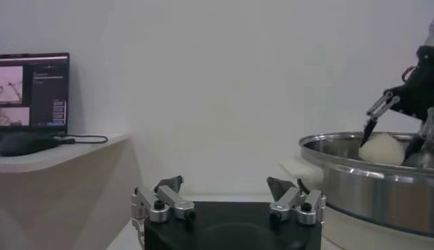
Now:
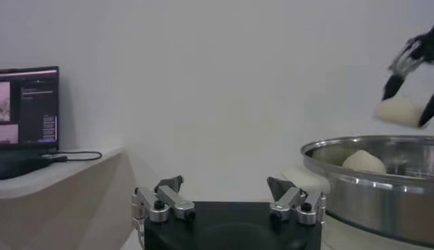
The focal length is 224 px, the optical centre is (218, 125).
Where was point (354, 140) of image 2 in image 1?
[352, 136]
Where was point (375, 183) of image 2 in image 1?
[368, 173]
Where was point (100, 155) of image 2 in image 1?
[106, 139]
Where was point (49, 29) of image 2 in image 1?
[61, 16]
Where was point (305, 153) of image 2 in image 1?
[303, 145]
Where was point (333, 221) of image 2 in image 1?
[328, 209]
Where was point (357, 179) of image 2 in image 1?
[352, 169]
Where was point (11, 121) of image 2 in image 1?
[22, 103]
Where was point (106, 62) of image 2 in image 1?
[115, 50]
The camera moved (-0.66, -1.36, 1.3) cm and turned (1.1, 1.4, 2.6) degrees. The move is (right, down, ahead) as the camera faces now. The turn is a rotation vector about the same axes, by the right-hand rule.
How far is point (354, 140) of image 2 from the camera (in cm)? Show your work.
In image 1: (352, 136)
Lens distortion: small
Without the rotation = (352, 136) rotated by (-1.1, -1.4, -2.6) degrees = (345, 134)
Shift in x = 345 - 354 = -9 px, too small to triangulate
Depth by eye ≈ 48.7 cm
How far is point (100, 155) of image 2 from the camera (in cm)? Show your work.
In image 1: (106, 139)
Lens distortion: small
Without the rotation = (106, 139) rotated by (-1.1, -1.4, -2.6) degrees = (100, 149)
Shift in y = 149 - 155 = -6 px, too small to triangulate
Depth by eye ≈ 55.9 cm
